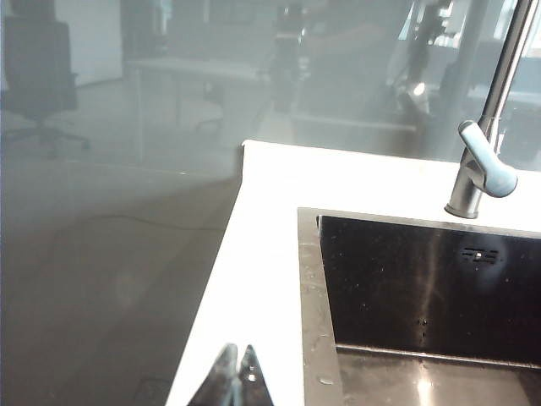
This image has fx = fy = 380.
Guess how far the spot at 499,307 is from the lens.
531 mm

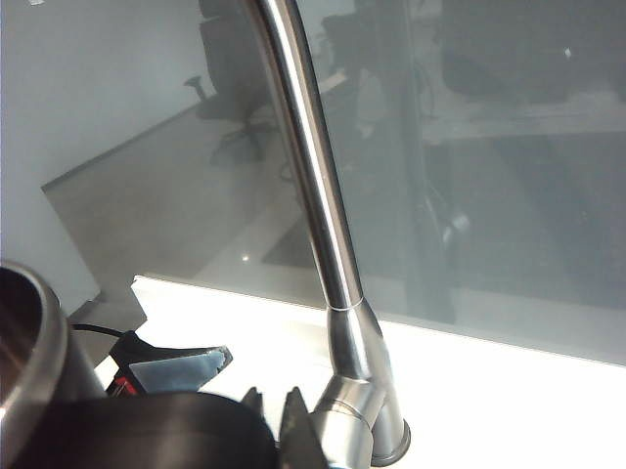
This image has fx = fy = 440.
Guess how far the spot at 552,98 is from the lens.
231 mm

